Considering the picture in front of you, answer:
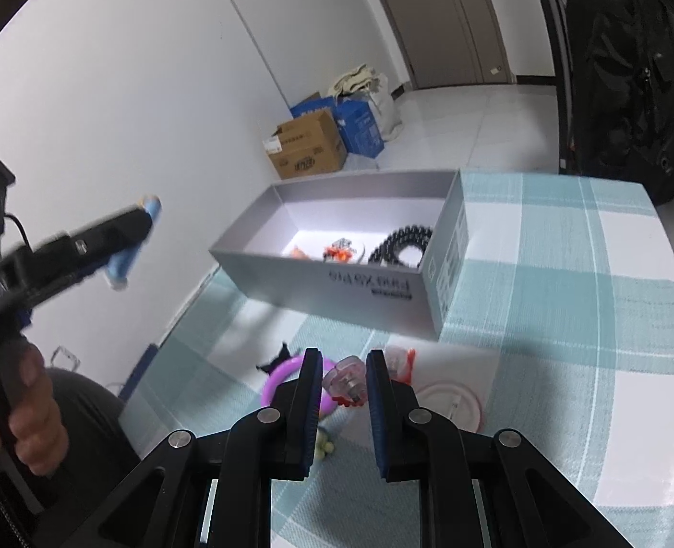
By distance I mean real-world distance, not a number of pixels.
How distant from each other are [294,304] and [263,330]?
36mm

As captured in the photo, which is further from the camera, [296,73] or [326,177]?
[296,73]

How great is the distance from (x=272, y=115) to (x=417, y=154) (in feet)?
2.207

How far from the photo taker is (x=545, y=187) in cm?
21.7

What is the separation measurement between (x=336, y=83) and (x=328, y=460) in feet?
4.939

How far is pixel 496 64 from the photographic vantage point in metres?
1.566

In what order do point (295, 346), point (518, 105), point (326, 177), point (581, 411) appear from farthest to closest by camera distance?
1. point (518, 105)
2. point (326, 177)
3. point (295, 346)
4. point (581, 411)

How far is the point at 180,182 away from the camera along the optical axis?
892 mm

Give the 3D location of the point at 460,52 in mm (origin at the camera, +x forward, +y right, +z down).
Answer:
(1645, 922, -1707)

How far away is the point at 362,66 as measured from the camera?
1147 mm

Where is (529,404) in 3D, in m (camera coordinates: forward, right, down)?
(0.116, 0.097, 0.066)

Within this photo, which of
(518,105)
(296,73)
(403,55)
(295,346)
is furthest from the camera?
(403,55)

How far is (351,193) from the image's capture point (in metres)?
0.240

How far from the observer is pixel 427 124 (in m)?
1.464

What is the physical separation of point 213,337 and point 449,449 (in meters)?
0.235

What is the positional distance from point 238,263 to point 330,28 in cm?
184.0

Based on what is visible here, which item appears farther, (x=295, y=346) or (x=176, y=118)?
(x=176, y=118)

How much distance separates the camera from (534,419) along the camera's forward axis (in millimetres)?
109

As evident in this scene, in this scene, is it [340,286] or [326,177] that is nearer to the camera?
[340,286]

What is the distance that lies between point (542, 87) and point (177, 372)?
2.492m

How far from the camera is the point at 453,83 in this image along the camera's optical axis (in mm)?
1887

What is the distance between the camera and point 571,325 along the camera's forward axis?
131mm

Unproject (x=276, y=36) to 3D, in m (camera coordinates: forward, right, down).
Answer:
(1.053, -0.295, -1.134)
